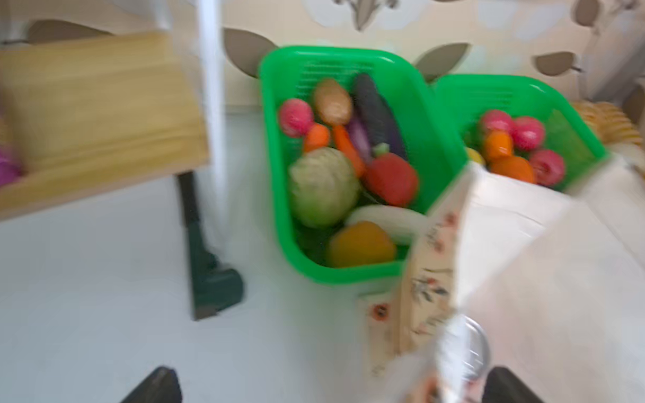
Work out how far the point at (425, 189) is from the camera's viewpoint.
20.9 inches
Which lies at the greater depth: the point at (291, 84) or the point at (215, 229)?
the point at (291, 84)
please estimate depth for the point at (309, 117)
21.6 inches
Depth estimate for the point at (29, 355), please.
14.7 inches
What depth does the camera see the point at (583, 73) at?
28.3 inches
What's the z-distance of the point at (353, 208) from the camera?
19.3 inches
